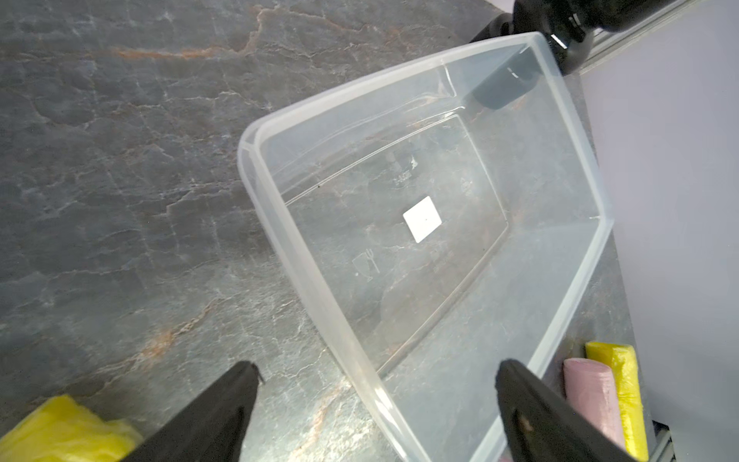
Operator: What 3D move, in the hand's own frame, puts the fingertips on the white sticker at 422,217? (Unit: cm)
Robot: 5.0 cm to the right, 2.0 cm down, 17.3 cm forward.
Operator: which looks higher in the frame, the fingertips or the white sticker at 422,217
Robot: The white sticker at 422,217.
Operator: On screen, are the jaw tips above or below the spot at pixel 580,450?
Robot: Above.
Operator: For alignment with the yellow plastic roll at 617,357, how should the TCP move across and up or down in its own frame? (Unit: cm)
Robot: 32.4 cm to the right, 21.0 cm down.
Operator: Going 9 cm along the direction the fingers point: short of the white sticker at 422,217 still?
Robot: Yes.
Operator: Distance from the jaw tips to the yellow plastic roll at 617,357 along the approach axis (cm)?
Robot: Roughly 17.0 cm.
